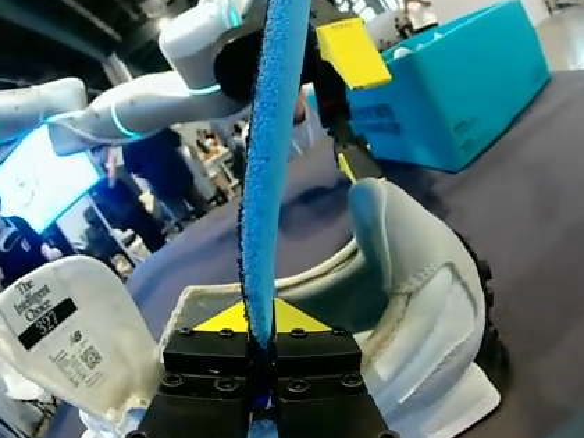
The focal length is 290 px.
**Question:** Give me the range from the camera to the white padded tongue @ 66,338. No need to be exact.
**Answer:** The camera is 102 mm from the white padded tongue @ 66,338.

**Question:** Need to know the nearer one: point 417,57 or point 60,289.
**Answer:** Point 60,289.

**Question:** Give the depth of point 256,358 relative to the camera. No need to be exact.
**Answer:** It's roughly 92 mm from the lens.

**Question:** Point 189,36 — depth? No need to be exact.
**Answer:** Close to 287 mm.

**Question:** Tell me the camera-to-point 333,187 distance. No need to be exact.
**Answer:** Roughly 466 mm.

